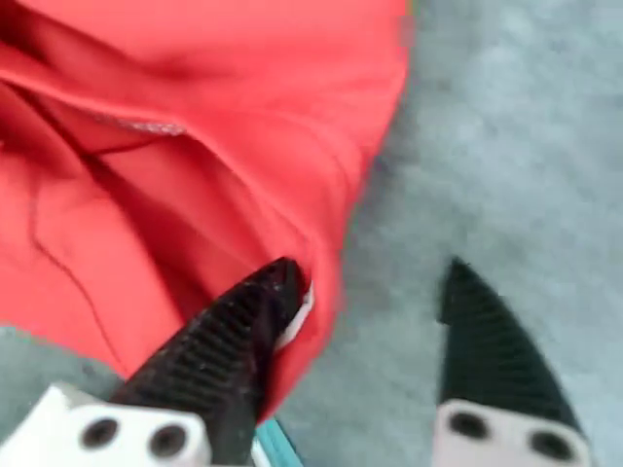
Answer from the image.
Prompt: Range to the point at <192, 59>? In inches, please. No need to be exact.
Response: about 4 in

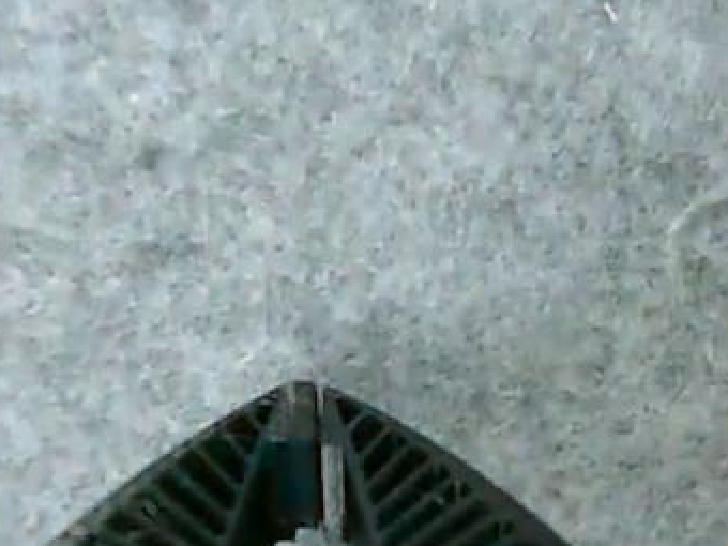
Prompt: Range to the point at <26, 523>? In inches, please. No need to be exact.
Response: about 6 in

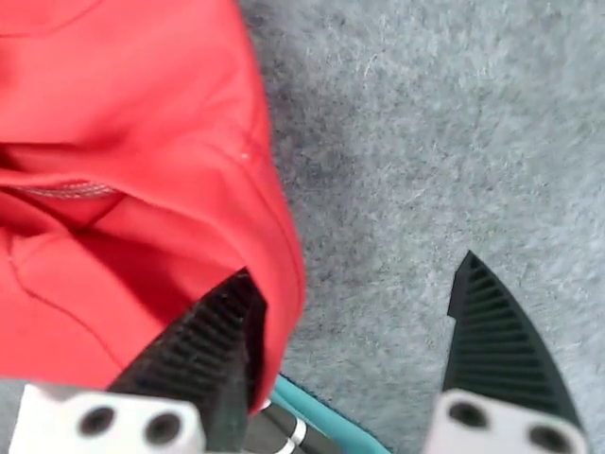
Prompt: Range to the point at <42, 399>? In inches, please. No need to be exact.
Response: about 6 in

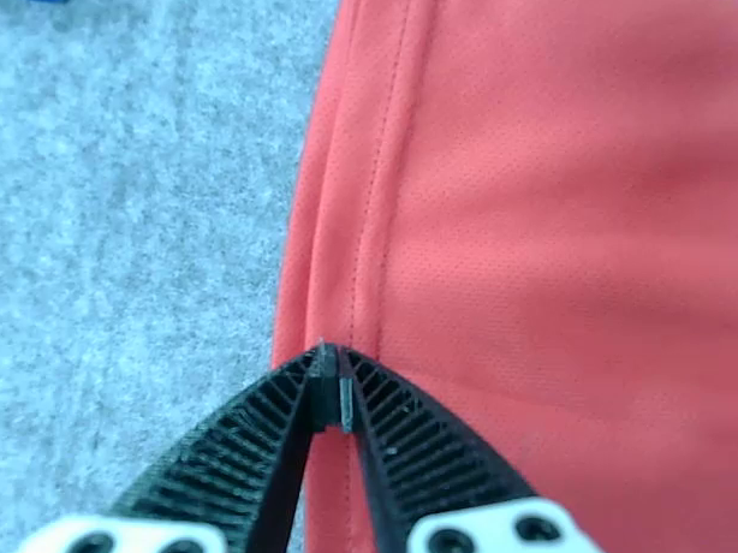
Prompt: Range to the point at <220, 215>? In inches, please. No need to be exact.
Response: about 6 in

